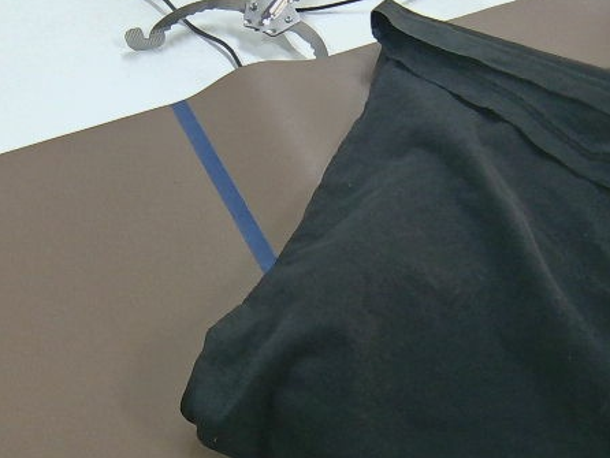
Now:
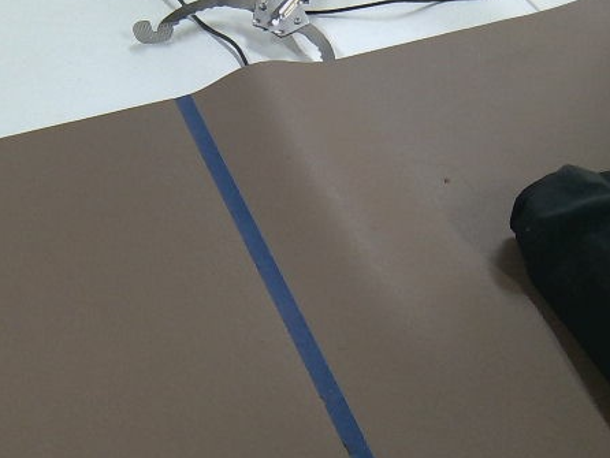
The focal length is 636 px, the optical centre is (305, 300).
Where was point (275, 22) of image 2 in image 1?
[266, 22]
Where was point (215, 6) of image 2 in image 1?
[206, 9]
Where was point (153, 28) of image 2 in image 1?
[145, 34]
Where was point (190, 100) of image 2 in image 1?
[186, 105]
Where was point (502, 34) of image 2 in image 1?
[494, 21]
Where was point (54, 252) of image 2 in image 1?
[58, 265]
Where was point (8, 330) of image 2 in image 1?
[17, 345]
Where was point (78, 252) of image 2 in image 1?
[82, 263]
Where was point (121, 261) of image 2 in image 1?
[125, 270]
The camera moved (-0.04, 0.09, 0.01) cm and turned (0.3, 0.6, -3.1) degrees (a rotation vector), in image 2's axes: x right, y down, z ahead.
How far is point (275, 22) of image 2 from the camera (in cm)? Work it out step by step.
Match in image 1: (266, 22)
Lens distortion: small
Without the rotation = (266, 22) rotated by (-0.3, -0.6, 3.1) degrees = (274, 24)
Shift in y = 24 - 22 = 2 px, too small to triangulate
Depth ≈ 56.7 cm
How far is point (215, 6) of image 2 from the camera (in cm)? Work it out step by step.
Match in image 1: (206, 9)
Lens distortion: small
Without the rotation = (206, 9) rotated by (-0.3, -0.6, 3.1) degrees = (215, 7)
Shift in y = 7 - 6 = 1 px, too small to triangulate
Depth ≈ 57.8 cm
